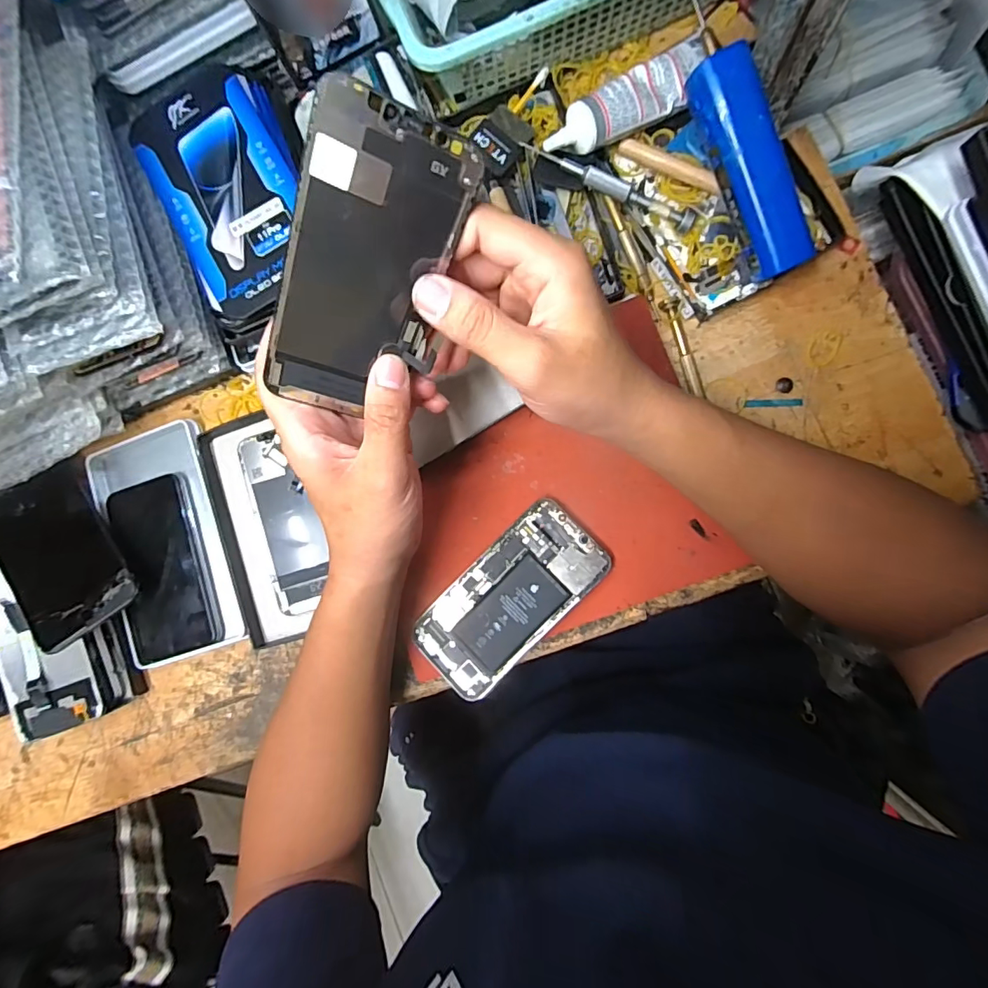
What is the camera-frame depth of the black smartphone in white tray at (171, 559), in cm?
40.6
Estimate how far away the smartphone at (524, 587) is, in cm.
36.1
